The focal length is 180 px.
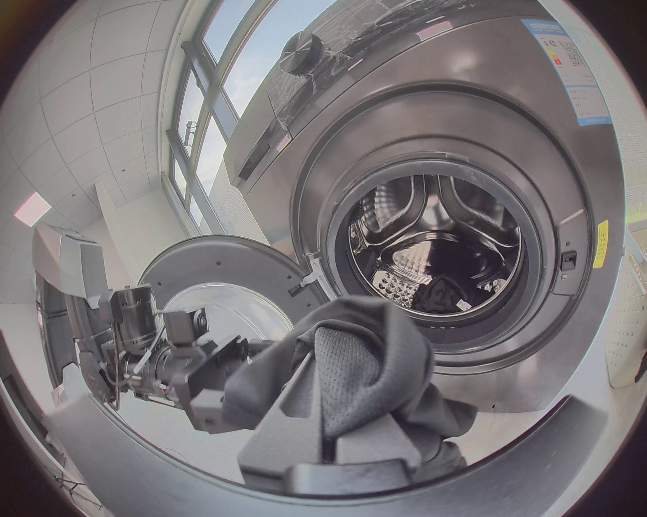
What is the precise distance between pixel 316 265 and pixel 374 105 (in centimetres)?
26.9

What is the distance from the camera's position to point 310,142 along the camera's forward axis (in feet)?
0.657

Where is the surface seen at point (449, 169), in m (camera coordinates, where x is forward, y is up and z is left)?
(0.135, 0.086, -0.121)

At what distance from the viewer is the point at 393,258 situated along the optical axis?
22.52 inches

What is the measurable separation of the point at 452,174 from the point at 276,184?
25.1 cm

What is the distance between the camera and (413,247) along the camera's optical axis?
0.508 m

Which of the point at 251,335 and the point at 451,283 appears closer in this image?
the point at 251,335

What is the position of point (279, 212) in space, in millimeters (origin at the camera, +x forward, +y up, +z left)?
(312, 84, 81)

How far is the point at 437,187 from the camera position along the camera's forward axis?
0.368 m

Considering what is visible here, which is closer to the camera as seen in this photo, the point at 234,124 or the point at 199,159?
the point at 234,124

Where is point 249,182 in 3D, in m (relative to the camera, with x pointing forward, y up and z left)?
(0.314, 0.151, 0.146)

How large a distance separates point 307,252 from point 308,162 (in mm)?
164

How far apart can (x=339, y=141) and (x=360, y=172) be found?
4.6 centimetres

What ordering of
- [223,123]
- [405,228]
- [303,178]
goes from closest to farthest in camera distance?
[303,178] < [405,228] < [223,123]

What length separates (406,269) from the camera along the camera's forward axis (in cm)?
55.2

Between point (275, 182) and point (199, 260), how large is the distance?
0.616 feet

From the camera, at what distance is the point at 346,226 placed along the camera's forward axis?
0.286m

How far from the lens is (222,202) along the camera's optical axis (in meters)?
1.871

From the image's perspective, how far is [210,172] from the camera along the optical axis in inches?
69.49

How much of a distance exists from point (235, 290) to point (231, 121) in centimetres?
149.4

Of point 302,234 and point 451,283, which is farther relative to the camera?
point 451,283

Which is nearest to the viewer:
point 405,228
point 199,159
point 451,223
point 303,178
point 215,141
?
point 303,178

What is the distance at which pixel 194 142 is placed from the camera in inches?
62.01
